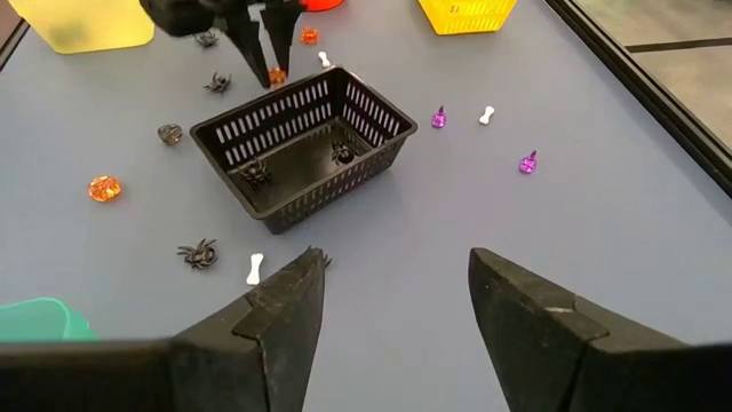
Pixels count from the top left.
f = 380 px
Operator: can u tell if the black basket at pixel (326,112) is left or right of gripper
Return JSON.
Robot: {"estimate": "left"}
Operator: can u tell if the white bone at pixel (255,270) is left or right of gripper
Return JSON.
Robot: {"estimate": "left"}
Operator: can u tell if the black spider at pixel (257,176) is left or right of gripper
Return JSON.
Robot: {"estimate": "left"}
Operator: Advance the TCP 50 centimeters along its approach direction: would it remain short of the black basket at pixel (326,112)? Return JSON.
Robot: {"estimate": false}
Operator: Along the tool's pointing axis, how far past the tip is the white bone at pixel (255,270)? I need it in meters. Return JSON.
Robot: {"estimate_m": 0.152}
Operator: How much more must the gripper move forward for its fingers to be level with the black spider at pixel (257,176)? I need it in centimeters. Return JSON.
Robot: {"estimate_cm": 22.7}
